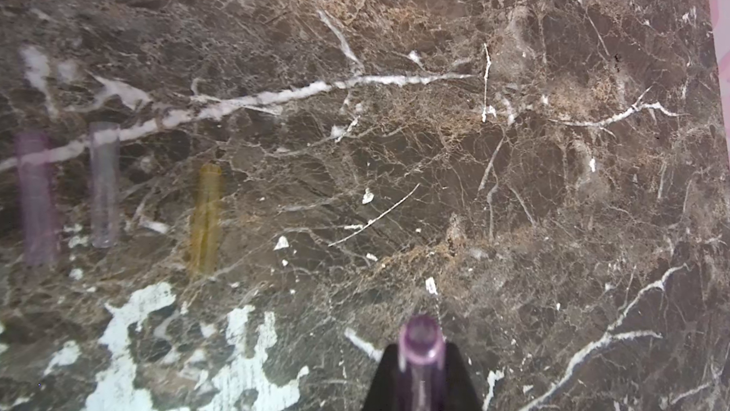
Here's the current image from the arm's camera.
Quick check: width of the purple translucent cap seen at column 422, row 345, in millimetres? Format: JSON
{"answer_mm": 11}
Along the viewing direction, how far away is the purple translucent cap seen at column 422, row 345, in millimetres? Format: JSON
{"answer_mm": 82}
